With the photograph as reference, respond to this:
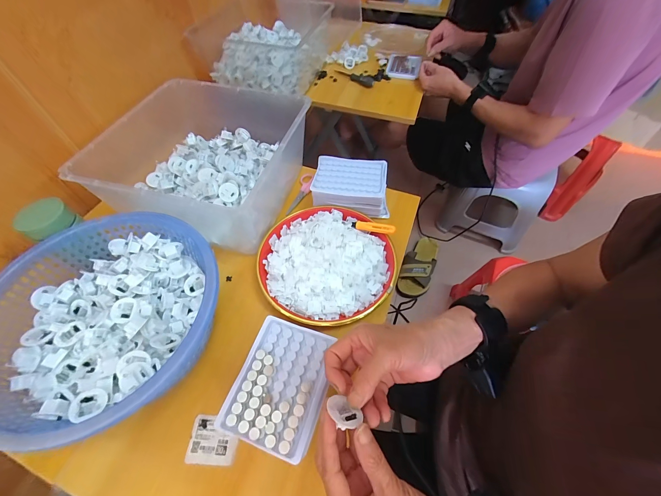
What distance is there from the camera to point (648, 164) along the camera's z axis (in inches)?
43.03

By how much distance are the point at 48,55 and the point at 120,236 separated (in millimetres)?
345

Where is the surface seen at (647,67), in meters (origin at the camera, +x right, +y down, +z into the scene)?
(0.600, -0.342, 0.534)

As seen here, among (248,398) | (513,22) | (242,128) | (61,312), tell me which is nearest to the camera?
(248,398)

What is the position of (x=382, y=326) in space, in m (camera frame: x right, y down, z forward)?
(0.053, 0.080, 0.288)

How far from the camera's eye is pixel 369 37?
955 millimetres

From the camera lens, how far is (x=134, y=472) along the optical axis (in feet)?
1.05

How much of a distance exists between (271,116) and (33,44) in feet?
1.24

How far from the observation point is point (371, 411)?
0.822 feet

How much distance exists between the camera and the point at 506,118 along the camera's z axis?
669 mm

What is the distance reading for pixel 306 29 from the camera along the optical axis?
872mm

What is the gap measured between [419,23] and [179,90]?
3.403 feet

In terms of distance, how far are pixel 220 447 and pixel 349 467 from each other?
176 mm

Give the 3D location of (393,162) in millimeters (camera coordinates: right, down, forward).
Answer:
(288, -389, 1280)

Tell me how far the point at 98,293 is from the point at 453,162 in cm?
92.5

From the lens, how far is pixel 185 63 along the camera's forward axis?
70.4 centimetres

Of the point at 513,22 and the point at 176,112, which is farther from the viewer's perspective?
the point at 513,22

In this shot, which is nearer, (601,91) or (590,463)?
(590,463)

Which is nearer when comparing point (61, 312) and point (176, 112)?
point (61, 312)

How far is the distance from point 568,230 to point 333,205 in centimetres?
133.2

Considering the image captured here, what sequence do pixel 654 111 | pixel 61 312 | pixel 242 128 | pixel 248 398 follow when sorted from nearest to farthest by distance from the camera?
pixel 248 398
pixel 61 312
pixel 242 128
pixel 654 111

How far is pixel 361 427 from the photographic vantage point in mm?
229

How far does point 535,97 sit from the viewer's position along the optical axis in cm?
63.3
